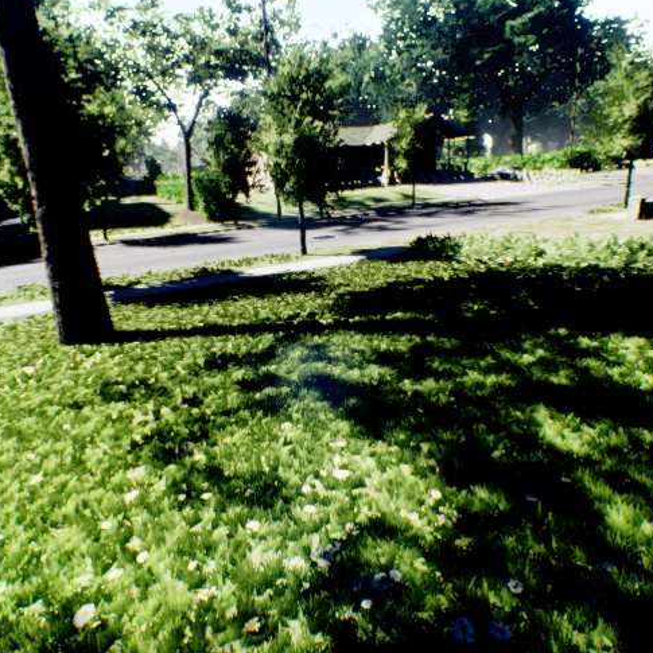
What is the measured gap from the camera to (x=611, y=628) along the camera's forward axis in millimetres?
1702

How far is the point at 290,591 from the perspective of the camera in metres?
1.86

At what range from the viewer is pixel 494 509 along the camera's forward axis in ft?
7.55

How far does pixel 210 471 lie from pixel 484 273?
7.03 metres

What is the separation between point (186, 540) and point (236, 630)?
61 centimetres

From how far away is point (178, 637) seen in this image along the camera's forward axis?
5.73ft

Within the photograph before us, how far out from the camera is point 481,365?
4.01 m

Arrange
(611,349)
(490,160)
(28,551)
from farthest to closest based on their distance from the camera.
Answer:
(490,160)
(611,349)
(28,551)

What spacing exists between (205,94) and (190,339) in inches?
1121

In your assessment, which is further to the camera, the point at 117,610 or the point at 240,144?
the point at 240,144

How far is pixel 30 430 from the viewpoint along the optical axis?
3612 millimetres

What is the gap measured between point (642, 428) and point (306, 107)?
1166 cm

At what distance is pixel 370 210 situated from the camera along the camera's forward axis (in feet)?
91.0

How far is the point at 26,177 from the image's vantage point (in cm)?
988

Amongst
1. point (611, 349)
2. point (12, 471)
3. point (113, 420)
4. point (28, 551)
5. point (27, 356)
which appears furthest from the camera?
point (27, 356)

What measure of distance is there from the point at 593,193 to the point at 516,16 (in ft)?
204

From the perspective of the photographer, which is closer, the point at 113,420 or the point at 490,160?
the point at 113,420

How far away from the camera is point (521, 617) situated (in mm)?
1790

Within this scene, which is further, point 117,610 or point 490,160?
point 490,160

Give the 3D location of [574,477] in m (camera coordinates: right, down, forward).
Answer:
(1.29, 0.78, 2.46)

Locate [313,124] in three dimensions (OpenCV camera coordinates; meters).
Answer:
(-0.42, -6.15, 12.58)

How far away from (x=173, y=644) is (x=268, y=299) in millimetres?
7509

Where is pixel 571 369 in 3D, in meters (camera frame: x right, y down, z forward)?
(1.97, 0.33, 3.69)
